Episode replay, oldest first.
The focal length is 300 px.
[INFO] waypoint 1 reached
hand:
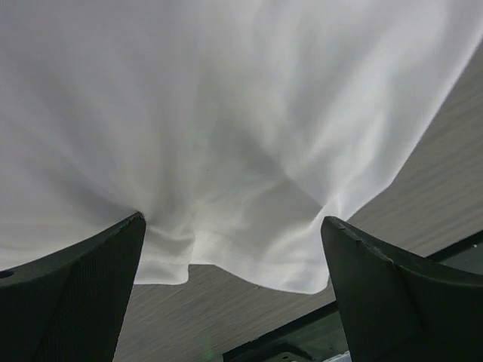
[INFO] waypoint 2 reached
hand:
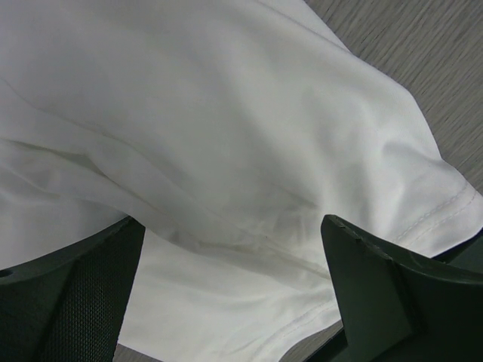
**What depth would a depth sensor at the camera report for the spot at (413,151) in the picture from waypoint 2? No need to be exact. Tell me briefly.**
Estimated at 0.15 meters.

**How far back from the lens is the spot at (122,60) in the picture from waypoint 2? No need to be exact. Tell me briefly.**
Somewhere near 0.11 meters.

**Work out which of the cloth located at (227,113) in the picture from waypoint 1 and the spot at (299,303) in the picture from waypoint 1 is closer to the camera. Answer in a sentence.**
The nearer one is the cloth located at (227,113) in the picture from waypoint 1.

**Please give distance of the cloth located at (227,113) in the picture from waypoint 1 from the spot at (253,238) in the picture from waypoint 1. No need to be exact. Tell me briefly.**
Roughly 0.08 meters in a straight line.

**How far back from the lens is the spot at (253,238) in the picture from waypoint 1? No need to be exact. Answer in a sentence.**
It's 0.17 meters away.

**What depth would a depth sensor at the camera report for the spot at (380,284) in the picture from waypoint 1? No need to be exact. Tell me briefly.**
Depth: 0.09 meters.

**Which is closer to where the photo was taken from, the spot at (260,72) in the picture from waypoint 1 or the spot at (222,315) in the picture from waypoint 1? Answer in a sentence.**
The spot at (260,72) in the picture from waypoint 1 is nearer the lens.

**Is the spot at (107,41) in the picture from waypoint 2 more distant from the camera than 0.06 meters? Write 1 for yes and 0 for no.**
1

